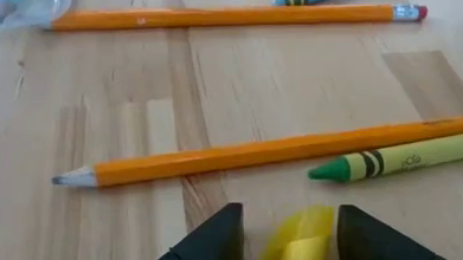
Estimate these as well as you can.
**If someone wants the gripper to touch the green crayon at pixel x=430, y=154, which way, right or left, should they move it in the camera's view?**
right

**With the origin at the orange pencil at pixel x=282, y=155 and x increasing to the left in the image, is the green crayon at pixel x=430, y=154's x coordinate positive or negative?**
negative

